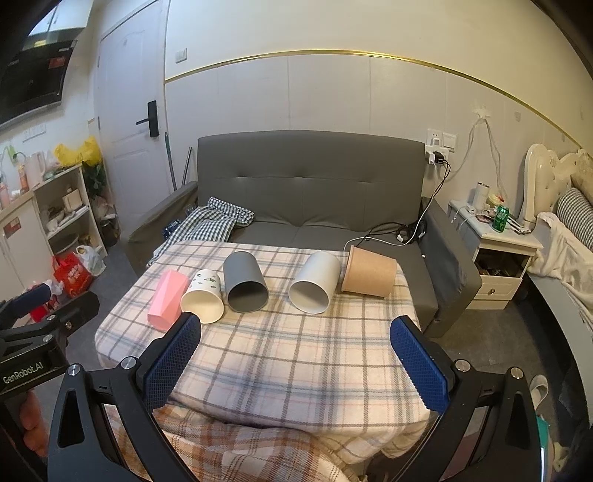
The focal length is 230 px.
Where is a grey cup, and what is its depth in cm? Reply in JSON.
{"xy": [244, 266], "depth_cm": 38.3}
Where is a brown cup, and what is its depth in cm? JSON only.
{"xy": [369, 271], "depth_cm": 37.1}
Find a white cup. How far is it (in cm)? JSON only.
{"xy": [202, 300], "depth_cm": 34.6}
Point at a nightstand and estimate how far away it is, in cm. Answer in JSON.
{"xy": [486, 248], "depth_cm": 74.2}
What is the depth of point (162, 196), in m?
1.42
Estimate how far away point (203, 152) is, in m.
1.08
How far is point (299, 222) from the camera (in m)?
1.10
